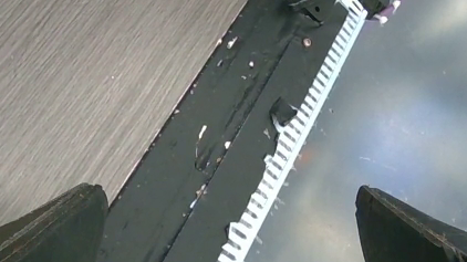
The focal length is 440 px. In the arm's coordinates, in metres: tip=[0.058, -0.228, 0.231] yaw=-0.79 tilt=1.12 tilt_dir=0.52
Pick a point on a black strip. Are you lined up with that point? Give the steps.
Black strip: pixel (269, 65)
Spot straight below the gripper: (99, 205)
Gap right in the image ≈ 0.158 m
Gap up in the image ≈ 0.141 m
Image right, in the arm's axes = (cos(yaw), sin(yaw)) = (cos(-0.79), sin(-0.79)) = (0.704, -0.710)
Image up, in the arm's axes = (-sin(yaw), cos(yaw)) = (0.710, 0.704)
Move = gap right × image right + gap up × image up = 0.158 × (0.704, -0.710) + 0.141 × (0.710, 0.704) = (0.211, -0.013) m
Target = tip + move = (0.058, -0.228) + (0.211, -0.013) = (0.269, -0.241) m
Distance to move = √(0.211² + (-0.013)²) = 0.211 m
Lined up (within 0.02 m)? 0.211 ≥ 0.02, so no
